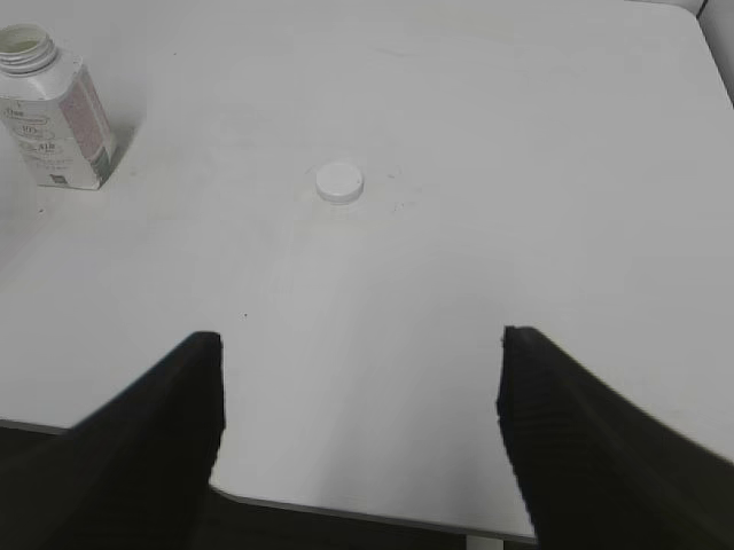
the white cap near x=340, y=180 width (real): 3.9cm
